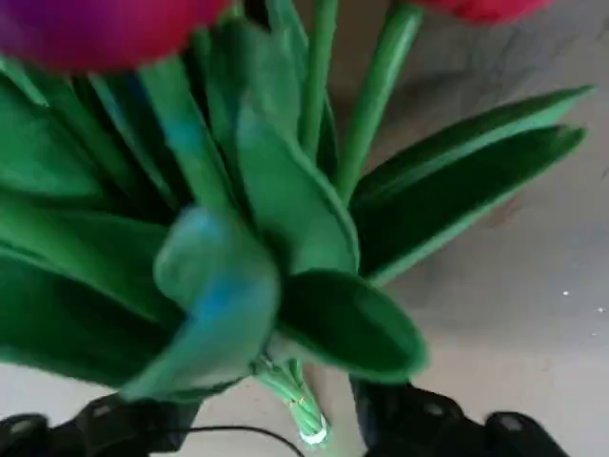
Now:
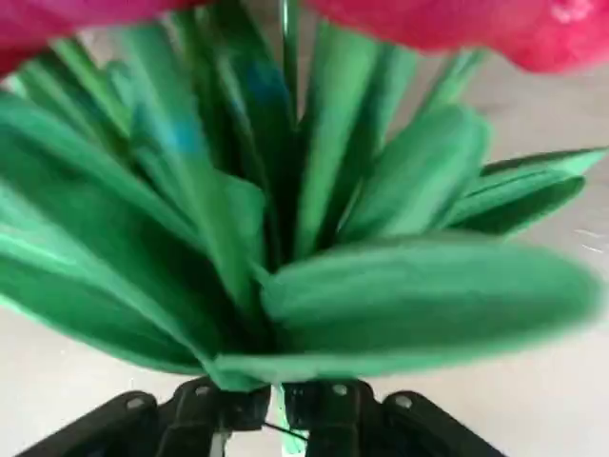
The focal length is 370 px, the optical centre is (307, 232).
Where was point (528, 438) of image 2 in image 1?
out of view
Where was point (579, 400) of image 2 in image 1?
out of view
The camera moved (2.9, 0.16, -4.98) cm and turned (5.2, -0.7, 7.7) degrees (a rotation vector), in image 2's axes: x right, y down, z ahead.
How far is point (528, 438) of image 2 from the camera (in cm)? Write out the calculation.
Same point in image 1: out of view, so can't triangulate
Depth ≈ 31.1 cm
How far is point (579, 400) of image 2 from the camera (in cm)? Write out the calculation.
Same point in image 1: out of view, so can't triangulate
Depth ≈ 27.2 cm
